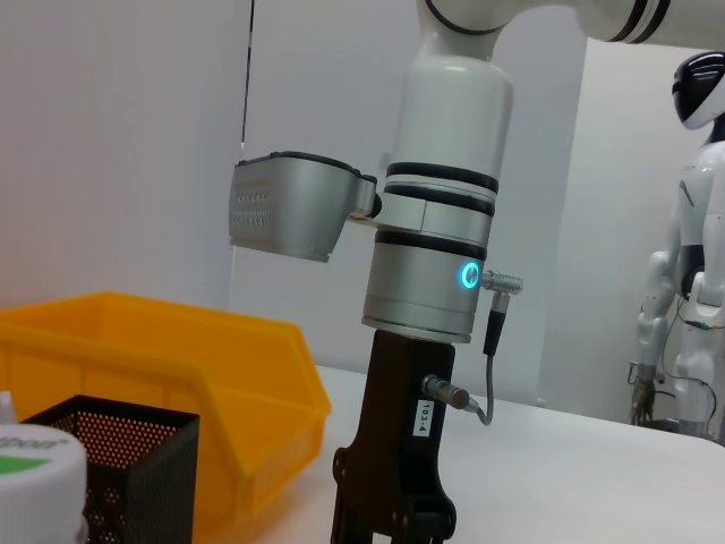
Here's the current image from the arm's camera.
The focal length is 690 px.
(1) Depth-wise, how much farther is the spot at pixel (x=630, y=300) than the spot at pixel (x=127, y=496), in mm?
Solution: Along the optical axis, the spot at pixel (x=630, y=300) is offset behind the spot at pixel (x=127, y=496) by 2268mm.
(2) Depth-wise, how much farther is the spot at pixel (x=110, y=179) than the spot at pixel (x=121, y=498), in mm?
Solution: Along the optical axis, the spot at pixel (x=110, y=179) is offset behind the spot at pixel (x=121, y=498) by 368mm.
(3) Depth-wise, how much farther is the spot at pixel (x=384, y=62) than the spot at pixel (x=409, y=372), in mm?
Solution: Along the optical axis, the spot at pixel (x=384, y=62) is offset behind the spot at pixel (x=409, y=372) by 496mm.
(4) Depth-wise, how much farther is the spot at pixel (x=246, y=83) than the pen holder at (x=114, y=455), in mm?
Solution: Along the optical axis, the spot at pixel (x=246, y=83) is offset behind the pen holder at (x=114, y=455) by 524mm.
